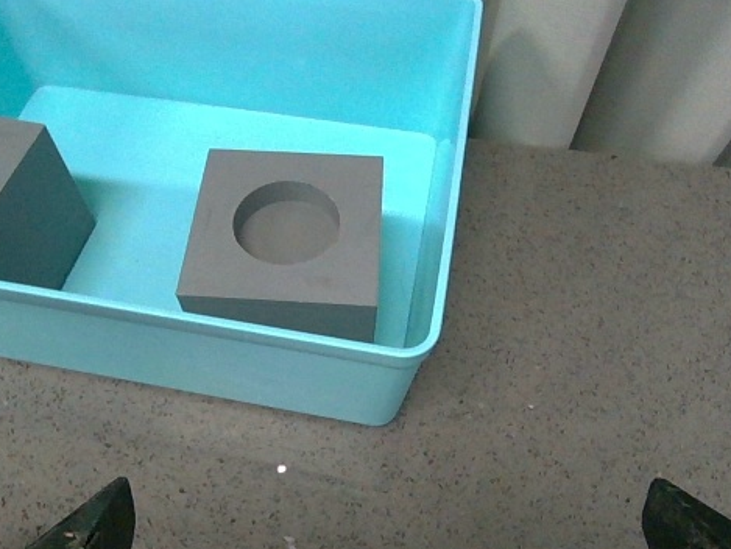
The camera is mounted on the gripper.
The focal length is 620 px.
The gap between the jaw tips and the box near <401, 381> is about 16.8cm.
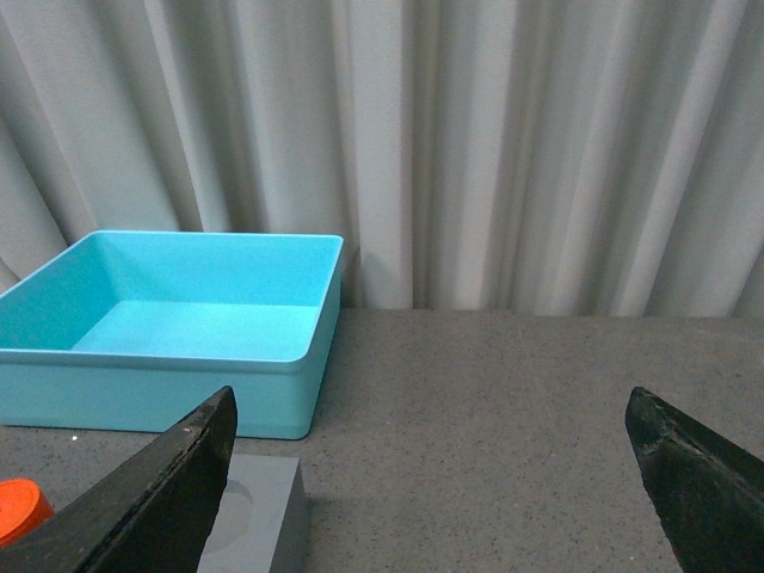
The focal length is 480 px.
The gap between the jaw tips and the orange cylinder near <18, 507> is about 31.4cm.
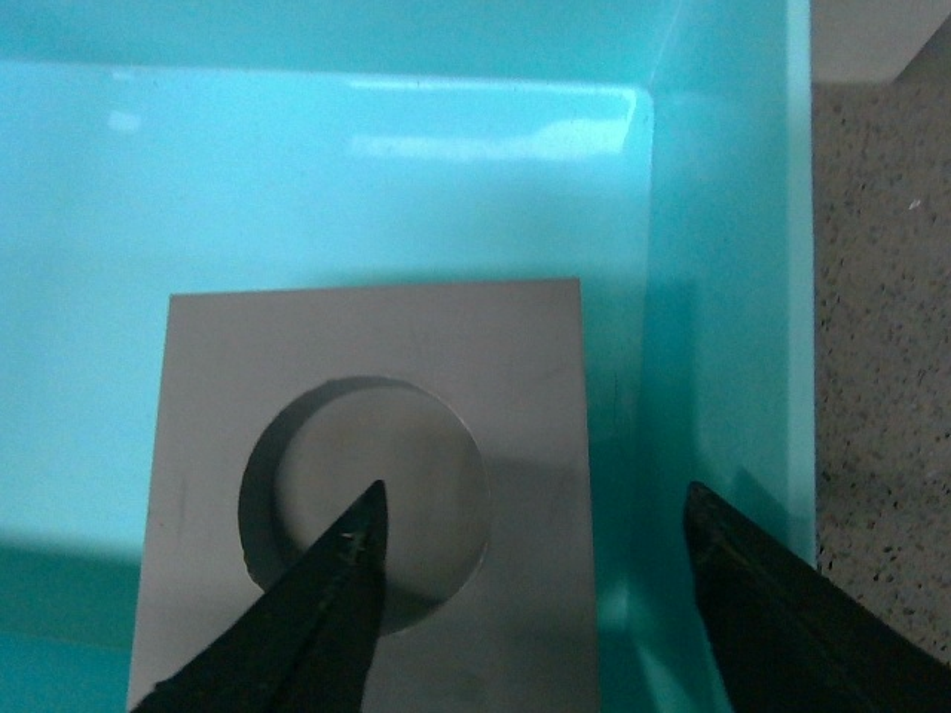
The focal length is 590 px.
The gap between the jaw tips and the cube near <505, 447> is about 1.7cm.
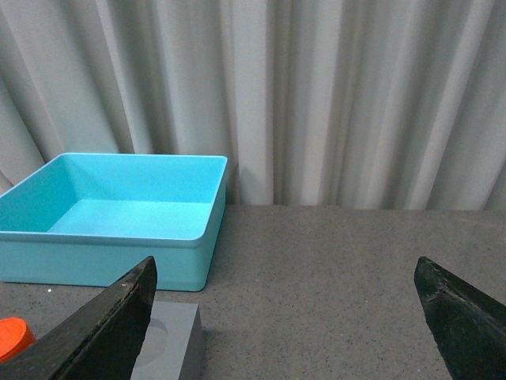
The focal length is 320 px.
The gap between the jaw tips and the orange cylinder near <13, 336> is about 31.3cm.
